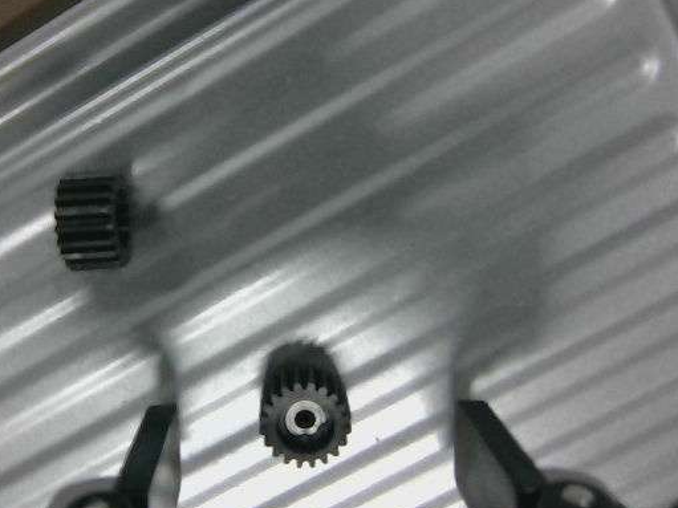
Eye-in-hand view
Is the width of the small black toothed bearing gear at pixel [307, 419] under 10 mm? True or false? false
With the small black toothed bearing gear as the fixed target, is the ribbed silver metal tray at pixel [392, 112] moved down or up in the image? down
